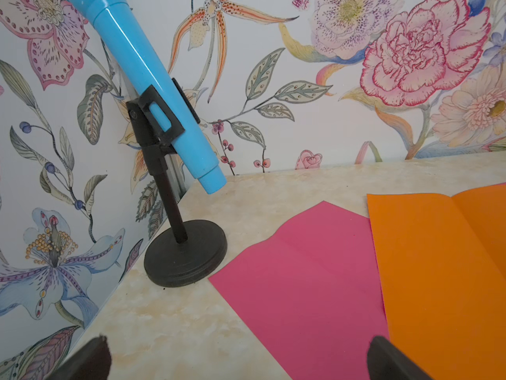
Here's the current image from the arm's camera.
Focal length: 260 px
Prompt: Determine whether a 20in forward translation of the gripper leaves the fingertips short of the point level with the blue toy microphone seen at [186, 251].
Response: No.

Prompt: gripper close to the blue toy microphone seen at [186, 251]: should it move right or left to line up?
Response: Left.

